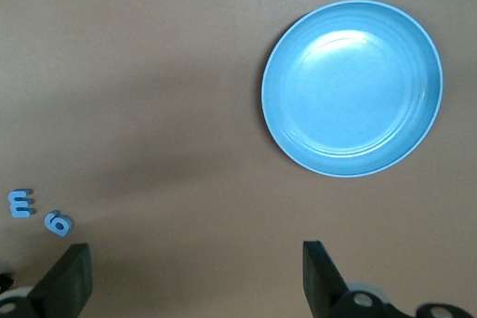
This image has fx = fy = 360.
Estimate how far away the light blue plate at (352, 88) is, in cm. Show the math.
Physical size ≈ 19.7 cm
Edges: (286, 153), (417, 23)
Apparent size = sqrt((417 - 286)^2 + (153 - 23)^2) = 185 px
Depth = focal length * physical size / apparent size = 360 * 19.7 / 185 = 38.3 cm
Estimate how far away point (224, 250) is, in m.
0.471
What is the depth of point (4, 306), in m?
0.103
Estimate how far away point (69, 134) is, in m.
0.443
